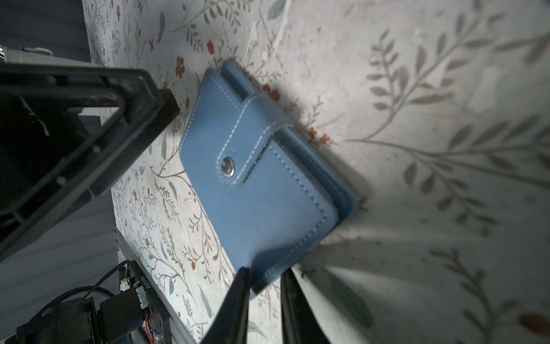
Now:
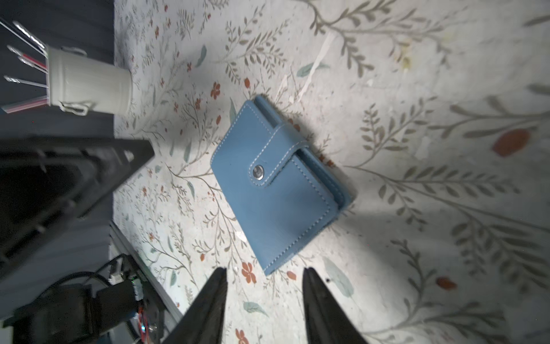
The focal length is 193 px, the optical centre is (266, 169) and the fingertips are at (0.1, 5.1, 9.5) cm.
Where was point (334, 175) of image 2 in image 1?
[331, 163]
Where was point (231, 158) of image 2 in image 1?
[198, 150]
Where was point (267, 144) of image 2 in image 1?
[235, 127]
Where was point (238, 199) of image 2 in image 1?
[211, 200]
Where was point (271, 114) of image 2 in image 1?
[242, 83]
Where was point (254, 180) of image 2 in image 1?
[225, 178]
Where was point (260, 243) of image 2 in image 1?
[241, 256]
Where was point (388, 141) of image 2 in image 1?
[415, 89]
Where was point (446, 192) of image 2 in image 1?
[538, 164]
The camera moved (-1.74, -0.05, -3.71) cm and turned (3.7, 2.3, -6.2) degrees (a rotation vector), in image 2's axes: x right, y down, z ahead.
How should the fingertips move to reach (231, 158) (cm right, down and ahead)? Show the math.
Same point in image 1: (198, 150)
Lens distortion: small
Corrected for the turn = (198, 150) rotated by (-3.7, -2.3, 6.2) degrees = (191, 155)
Parallax in x = 191 − 231 = -40 px
Pixels from centre = 191 − 266 = -75 px
Depth = (focal length × move right − pixels from centre × move ahead) ÷ parallax = (193 × (-1.74) − (-75) × (-3.71)) ÷ (-40) = (-335.82 − 278.25) ÷ (-40) = -614.07 ÷ (-40) = 15.4 cm
Right of the camera ≈ -2.8 cm
Down from the camera ≈ -0.7 cm
From the fingertips = (right, down, depth) − fingertips = (-2.8, -0.7, 15.4) − (0.1, 5.1, 9.5) = (-2.9, -5.8, 5.9) cm
Between the fingers? no
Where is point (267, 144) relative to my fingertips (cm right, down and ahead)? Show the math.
Same point in image 1: (235, 127)
Lens distortion: small
Corrected for the turn = (235, 127) rotated by (-3.7, -2.3, 6.2) degrees = (231, 136)
Parallax in x = 231 − 267 = -36 px
Pixels from centre = 231 − 266 = -35 px
Depth = (focal length × move right − pixels from centre × move ahead) ÷ parallax = (193 × (-1.74) − (-35) × (-3.71)) ÷ (-36) = (-335.82 − 129.85) ÷ (-36) = -465.67 ÷ (-36) = 12.9 cm
Right of the camera ≈ 0.1 cm
Down from the camera ≈ -1.5 cm
From the fingertips = (right, down, depth) − fingertips = (0.1, -1.5, 12.9) − (0.1, 5.1, 9.5) = (0.0, -6.6, 3.4) cm
Between the fingers? no
